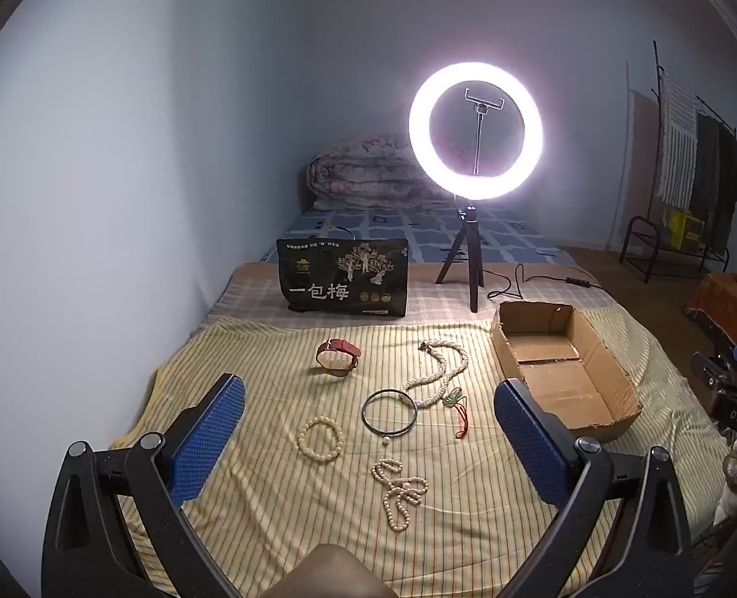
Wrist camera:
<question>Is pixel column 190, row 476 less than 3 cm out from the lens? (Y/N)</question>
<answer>N</answer>
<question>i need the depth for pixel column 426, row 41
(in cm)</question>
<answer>121.5 cm</answer>
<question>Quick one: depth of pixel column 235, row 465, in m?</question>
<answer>0.290 m</answer>
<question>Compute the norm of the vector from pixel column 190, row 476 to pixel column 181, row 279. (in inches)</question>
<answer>20.2 in</answer>
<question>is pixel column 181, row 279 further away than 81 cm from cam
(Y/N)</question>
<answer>N</answer>
